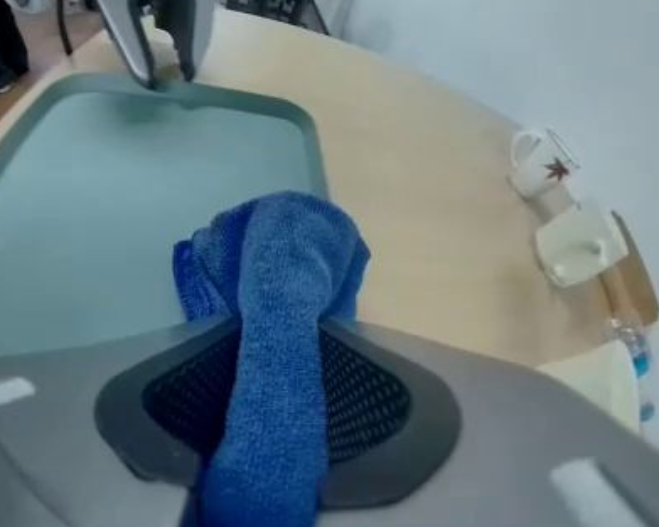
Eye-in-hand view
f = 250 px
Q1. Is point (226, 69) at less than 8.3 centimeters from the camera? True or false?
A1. False.

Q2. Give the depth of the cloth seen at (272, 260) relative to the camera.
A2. Approx. 10.7 centimeters.

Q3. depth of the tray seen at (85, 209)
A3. Approx. 10.8 centimeters.

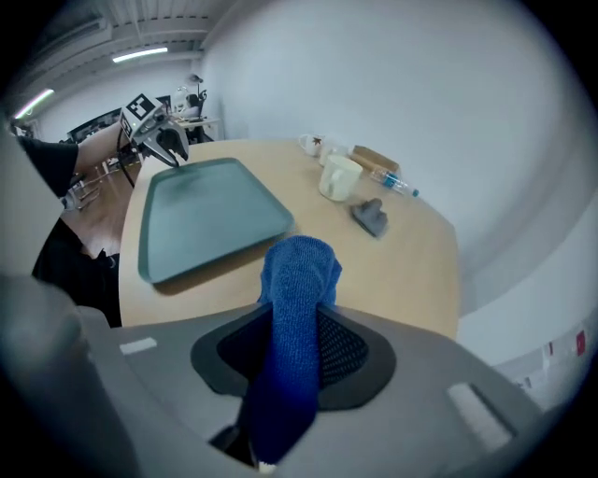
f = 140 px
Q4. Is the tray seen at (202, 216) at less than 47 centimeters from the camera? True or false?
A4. True.

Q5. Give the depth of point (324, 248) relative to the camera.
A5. Approx. 12.1 centimeters.

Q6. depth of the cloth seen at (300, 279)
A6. Approx. 10.3 centimeters.

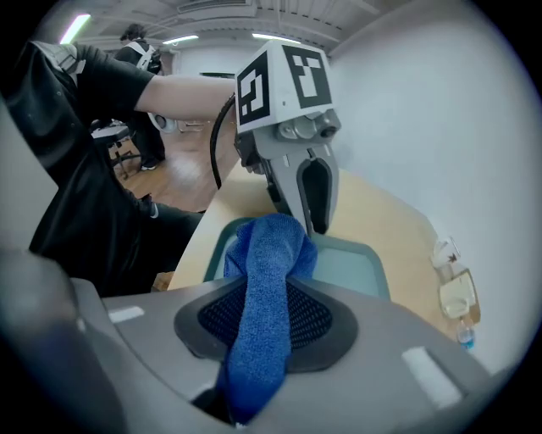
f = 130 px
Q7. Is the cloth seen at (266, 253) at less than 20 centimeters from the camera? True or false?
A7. True.

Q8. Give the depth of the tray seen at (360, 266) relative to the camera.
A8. Approx. 16.5 centimeters.

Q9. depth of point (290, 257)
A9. Approx. 11.1 centimeters.

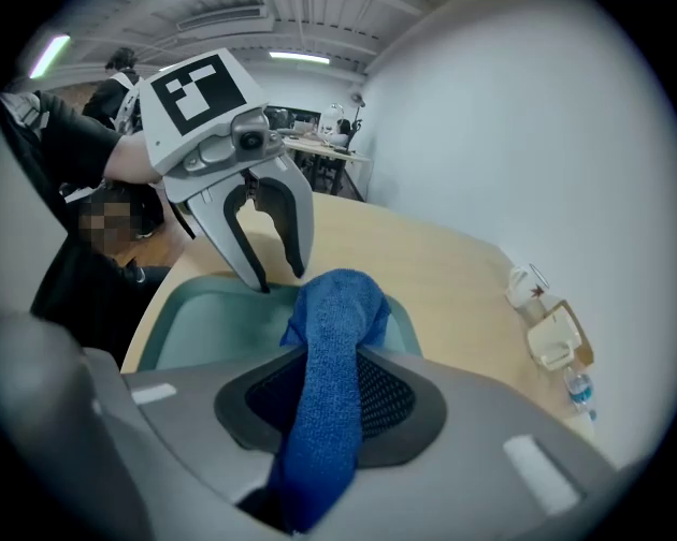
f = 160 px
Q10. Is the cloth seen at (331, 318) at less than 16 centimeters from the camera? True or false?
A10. True.

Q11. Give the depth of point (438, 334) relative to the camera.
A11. Approx. 17.3 centimeters.

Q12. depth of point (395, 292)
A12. Approx. 20.4 centimeters.

